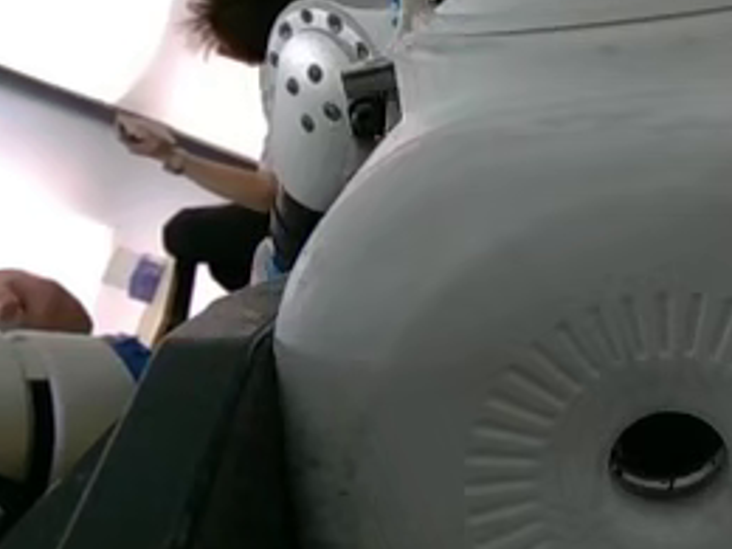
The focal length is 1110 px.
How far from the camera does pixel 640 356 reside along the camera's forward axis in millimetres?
75

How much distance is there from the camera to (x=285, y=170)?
0.336 metres

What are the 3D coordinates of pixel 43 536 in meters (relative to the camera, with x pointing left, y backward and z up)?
(0.019, -0.070, -0.015)

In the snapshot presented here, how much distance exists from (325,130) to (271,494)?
244mm

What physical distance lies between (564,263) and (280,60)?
0.268m

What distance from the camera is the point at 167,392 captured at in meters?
0.079

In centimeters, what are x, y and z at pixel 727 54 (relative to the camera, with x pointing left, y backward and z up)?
(-2.6, -7.6, 1.6)

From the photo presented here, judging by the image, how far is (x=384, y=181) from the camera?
0.258 feet

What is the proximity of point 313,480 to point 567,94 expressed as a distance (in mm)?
33

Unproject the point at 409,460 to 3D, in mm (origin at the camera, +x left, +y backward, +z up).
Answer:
(-3, -79, -13)

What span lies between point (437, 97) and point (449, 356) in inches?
0.78

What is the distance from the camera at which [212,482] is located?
2.80 inches

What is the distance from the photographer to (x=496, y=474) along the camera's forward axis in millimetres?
79

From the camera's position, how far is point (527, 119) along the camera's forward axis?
7.6 centimetres

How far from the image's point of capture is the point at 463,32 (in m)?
0.082

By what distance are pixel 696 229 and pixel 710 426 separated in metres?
0.016

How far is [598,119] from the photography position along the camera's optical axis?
74 millimetres
